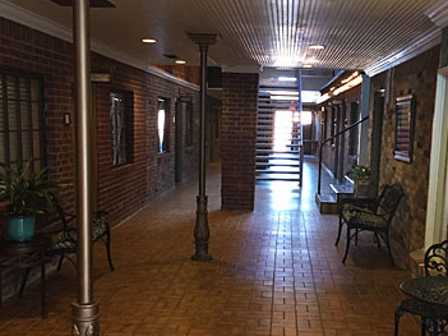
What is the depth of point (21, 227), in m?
4.75
